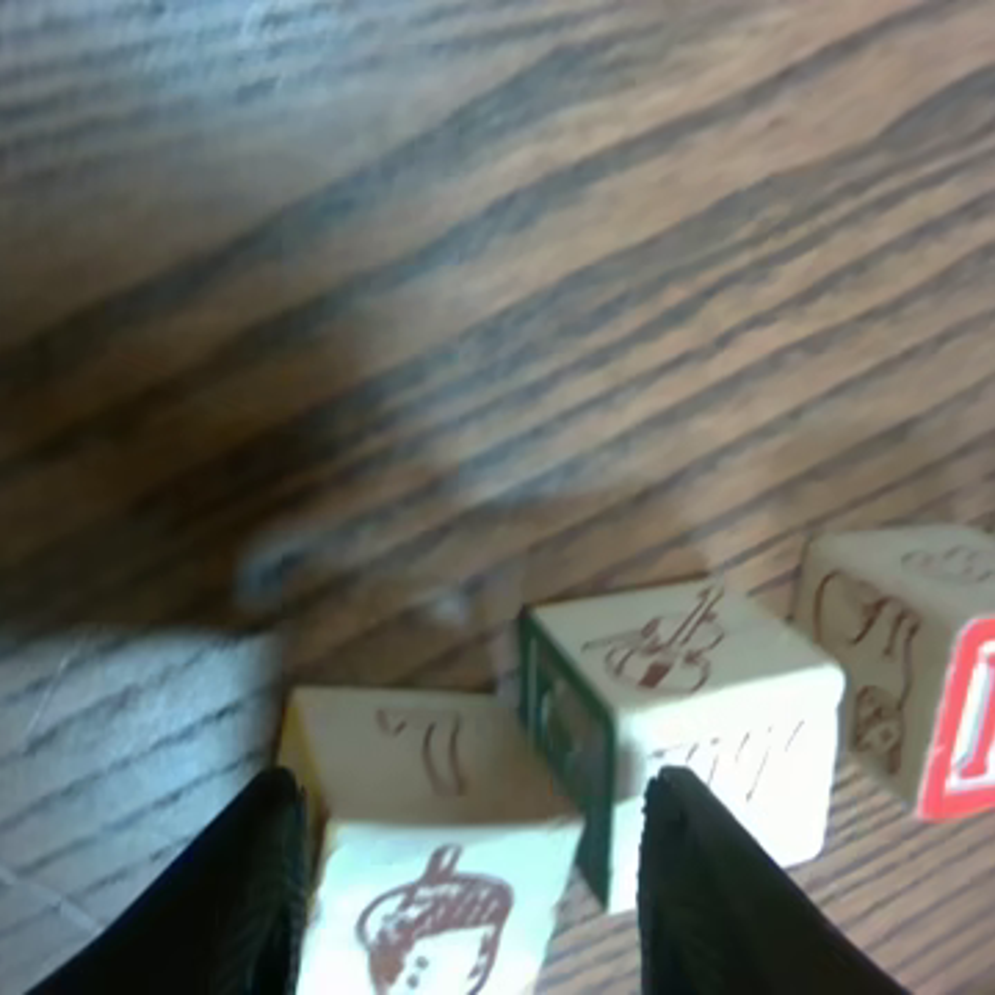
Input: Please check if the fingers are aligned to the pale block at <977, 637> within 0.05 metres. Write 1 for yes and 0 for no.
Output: 0
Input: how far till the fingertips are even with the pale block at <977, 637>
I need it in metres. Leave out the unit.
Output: 0.022
